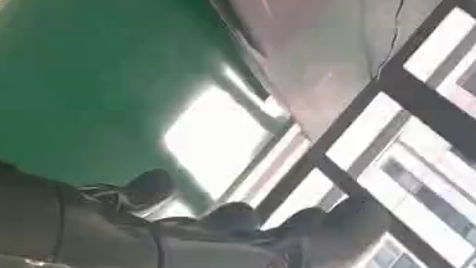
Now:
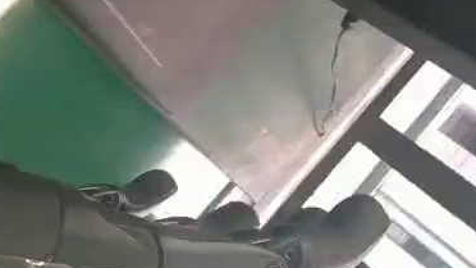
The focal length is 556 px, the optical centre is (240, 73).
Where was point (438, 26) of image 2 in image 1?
out of view
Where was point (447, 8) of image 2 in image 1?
out of view
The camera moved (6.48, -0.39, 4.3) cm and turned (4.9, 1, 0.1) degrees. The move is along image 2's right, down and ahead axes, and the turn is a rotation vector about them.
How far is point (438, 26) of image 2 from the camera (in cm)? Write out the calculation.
Match in image 1: out of view, so can't triangulate
Estimated depth ≈ 33.1 cm
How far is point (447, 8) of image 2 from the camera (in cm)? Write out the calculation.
Match in image 1: out of view, so can't triangulate
Estimated depth ≈ 33.2 cm
